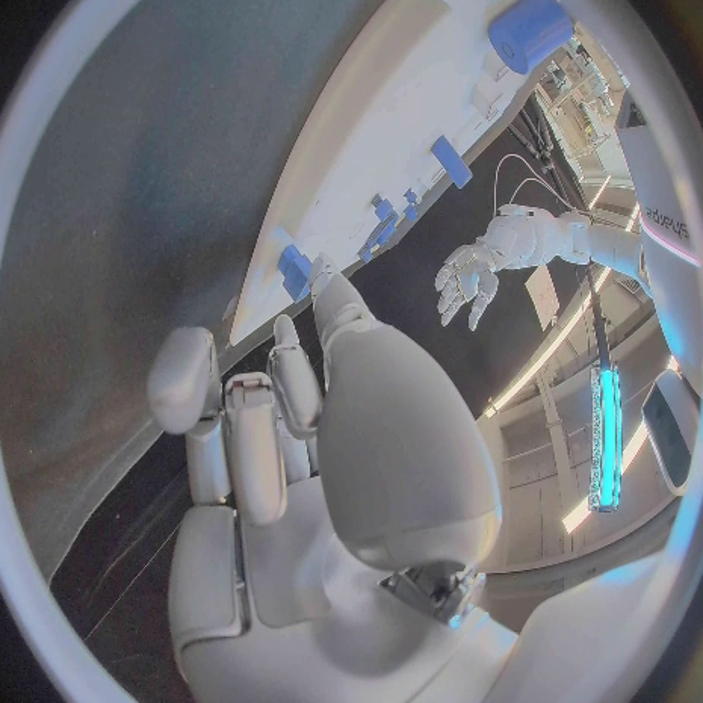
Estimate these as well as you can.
**depth of point (233, 328)
(Unit: cm) Leave out the unit.**
14.8

**Which is farther away in this picture, point (210, 266) or point (366, 180)?**
point (366, 180)

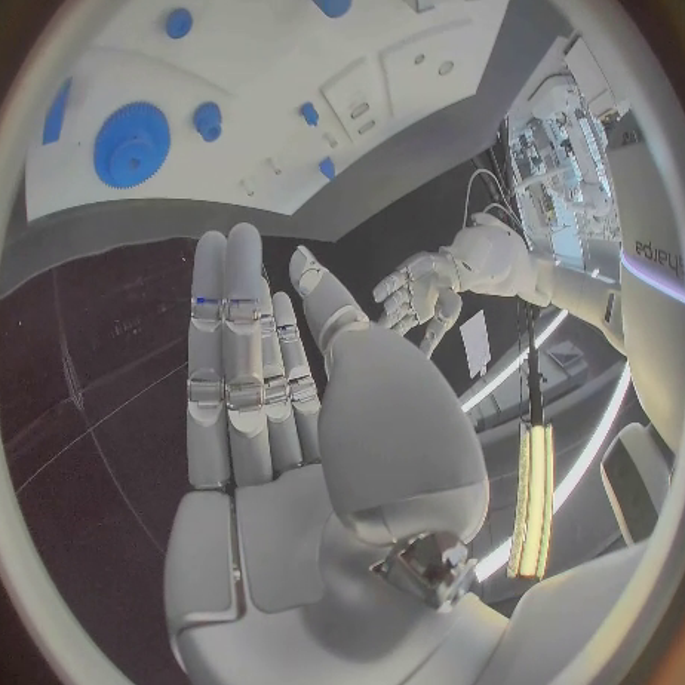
**depth of point (359, 209)
(Unit: cm) Leave out the unit.**
55.6

**Which is farther away in this picture, point (275, 209) or point (361, 122)?**
point (275, 209)

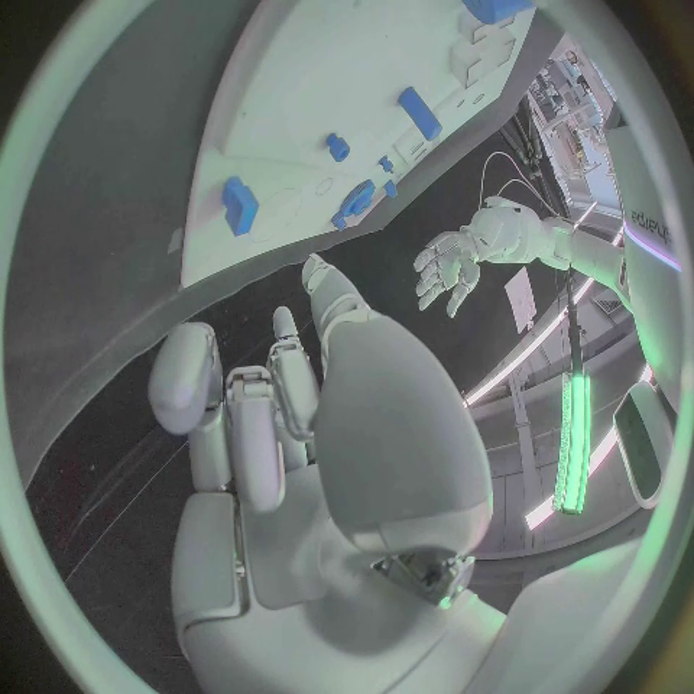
**depth of point (188, 297)
(Unit: cm) Leave out the unit.**
15.7

**Which is farther away in this picture, point (502, 304) or point (415, 136)?**
point (502, 304)

